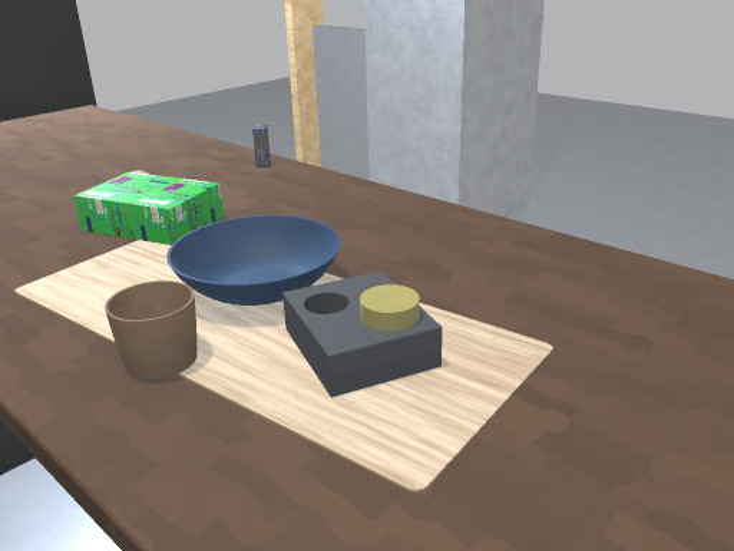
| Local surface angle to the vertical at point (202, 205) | 0 deg |
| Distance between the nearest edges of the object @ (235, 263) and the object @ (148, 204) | 7 centimeters |
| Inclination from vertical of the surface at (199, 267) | 47 deg |
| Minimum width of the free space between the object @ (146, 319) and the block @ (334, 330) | 8 centimeters |
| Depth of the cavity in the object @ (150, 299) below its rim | 5 centimeters |
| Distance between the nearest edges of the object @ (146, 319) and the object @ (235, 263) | 3 centimeters |
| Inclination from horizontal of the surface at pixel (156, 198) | 0 deg |
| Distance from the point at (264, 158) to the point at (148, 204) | 30 centimeters |
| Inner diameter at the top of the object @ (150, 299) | 6 centimeters |
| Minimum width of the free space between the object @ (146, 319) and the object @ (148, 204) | 21 centimeters |
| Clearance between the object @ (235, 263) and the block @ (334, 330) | 1 centimeter |
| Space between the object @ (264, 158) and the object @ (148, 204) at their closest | 20 centimeters |
